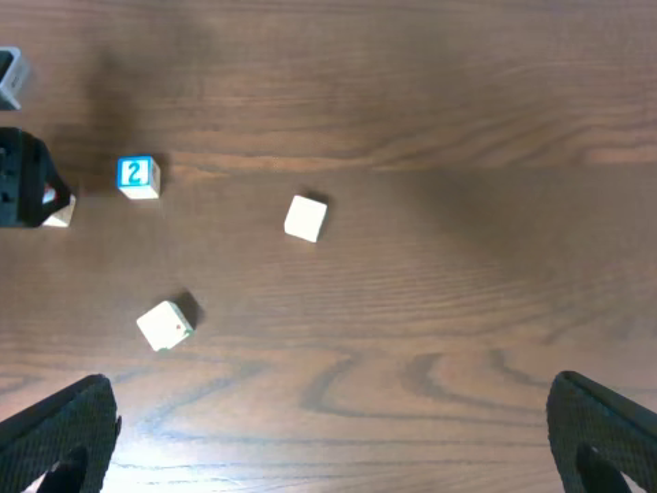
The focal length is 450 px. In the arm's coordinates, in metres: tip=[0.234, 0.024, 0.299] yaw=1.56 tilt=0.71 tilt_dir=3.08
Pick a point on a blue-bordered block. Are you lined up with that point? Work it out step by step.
Blue-bordered block: pixel (138, 175)
Going straight down, the gripper lands at: (309, 382)
Offset right in the picture ≈ -0.156 m
Offset up in the picture ≈ 0.177 m
Picture right, in the arm's axes = (cos(yaw), sin(yaw)) = (cos(1.56), sin(1.56)) = (0.011, 1.000)
Picture up, in the arm's axes = (-sin(yaw), cos(yaw)) = (-1.000, 0.011)
Move = offset right × picture right + offset up × picture up = -0.156 × (0.011, 1.000) + 0.177 × (-1.000, 0.011) = (-0.179, -0.154) m
Goal = tip + move = (0.234, 0.024) + (-0.179, -0.154) = (0.055, -0.130) m
Length of the move = √((-0.179)² + (-0.154)²) = 0.236 m
Lined up (within 0.02 m)? 0.236 ≥ 0.02, so no
